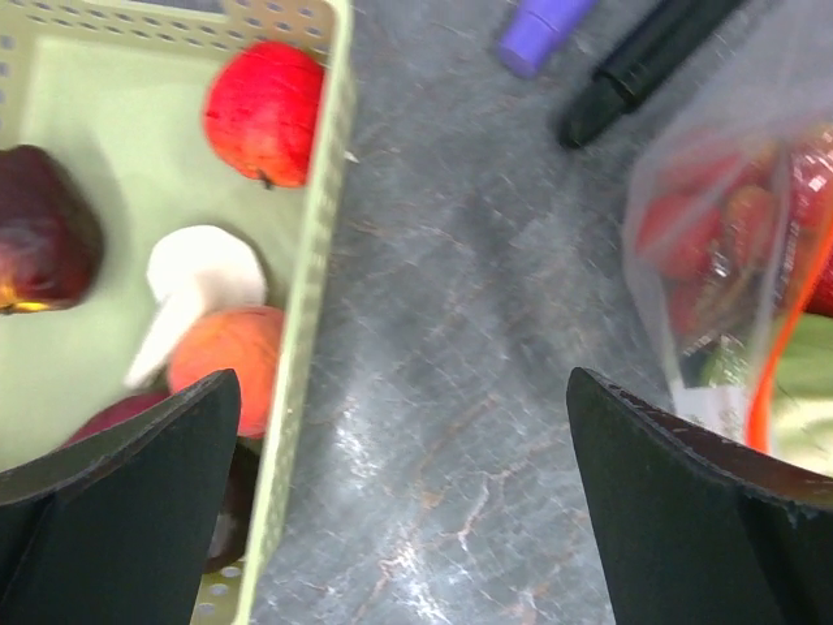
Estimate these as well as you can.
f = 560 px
Distance between end-effector fingertips and the wrinkled red apple near (17, 233) in cm? Format: JSON
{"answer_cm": 22.0}
